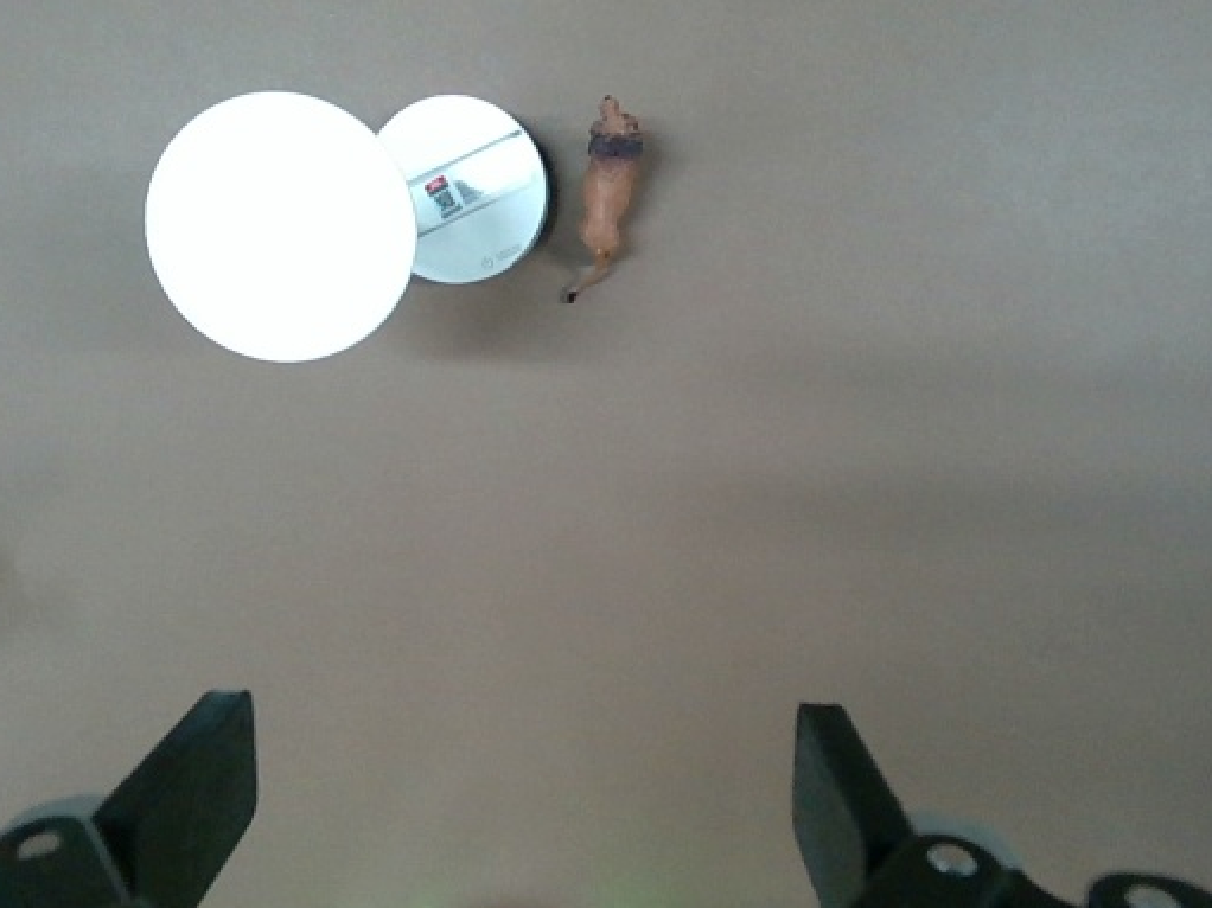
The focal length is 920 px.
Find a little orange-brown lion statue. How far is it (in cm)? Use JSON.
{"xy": [615, 143], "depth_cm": 54.1}
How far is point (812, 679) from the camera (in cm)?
66.9
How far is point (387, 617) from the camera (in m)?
0.669
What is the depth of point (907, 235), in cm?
61.3
